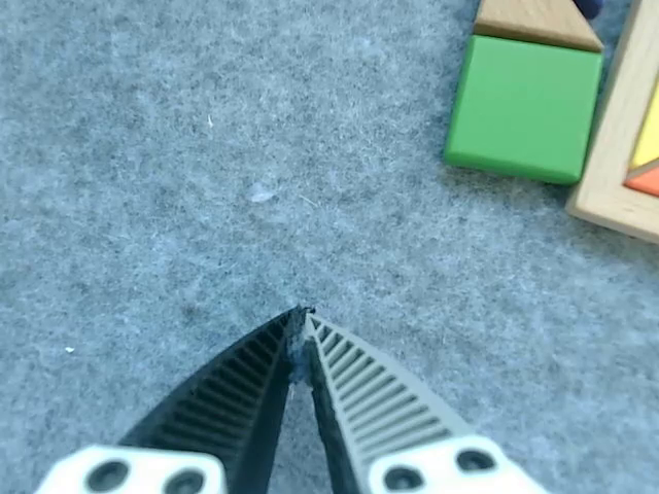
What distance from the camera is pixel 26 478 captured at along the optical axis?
13.7cm

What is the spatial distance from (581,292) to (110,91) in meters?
0.150

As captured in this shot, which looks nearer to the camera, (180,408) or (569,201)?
(180,408)

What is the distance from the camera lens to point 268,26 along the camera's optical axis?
0.142 m

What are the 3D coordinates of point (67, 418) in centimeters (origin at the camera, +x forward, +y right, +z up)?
(13.7, -7.7, -5.1)

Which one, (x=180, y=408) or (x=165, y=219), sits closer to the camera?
(x=180, y=408)

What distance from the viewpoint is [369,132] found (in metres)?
0.135

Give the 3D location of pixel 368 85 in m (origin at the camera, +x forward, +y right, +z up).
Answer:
(0.137, 0.011, 0.047)

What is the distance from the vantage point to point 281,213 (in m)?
0.136

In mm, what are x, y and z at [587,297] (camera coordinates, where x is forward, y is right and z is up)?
(124, 68, -14)

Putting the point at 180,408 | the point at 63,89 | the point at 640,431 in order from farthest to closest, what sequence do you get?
the point at 63,89 > the point at 640,431 > the point at 180,408

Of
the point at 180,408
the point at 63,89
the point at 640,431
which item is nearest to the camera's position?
the point at 180,408

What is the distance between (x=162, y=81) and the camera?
0.474ft

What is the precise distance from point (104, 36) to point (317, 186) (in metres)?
0.085

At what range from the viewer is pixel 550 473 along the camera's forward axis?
12.1 centimetres

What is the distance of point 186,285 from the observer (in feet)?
0.451

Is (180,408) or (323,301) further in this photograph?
(323,301)

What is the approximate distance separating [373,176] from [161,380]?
0.085 meters

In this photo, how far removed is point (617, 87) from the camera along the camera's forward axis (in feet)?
0.391

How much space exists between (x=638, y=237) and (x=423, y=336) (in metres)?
0.061

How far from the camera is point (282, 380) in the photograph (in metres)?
0.111

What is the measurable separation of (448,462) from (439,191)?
0.078m

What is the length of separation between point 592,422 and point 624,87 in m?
0.086
